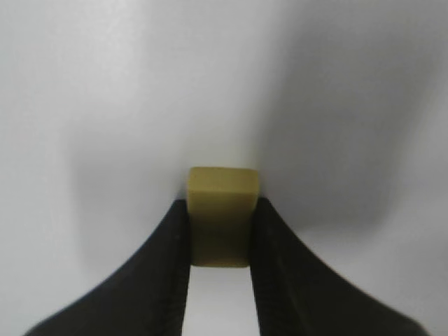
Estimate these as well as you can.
The small yellowish eraser has a depth from the camera of 0.105 m.
The width across the small yellowish eraser works out to 0.019 m.
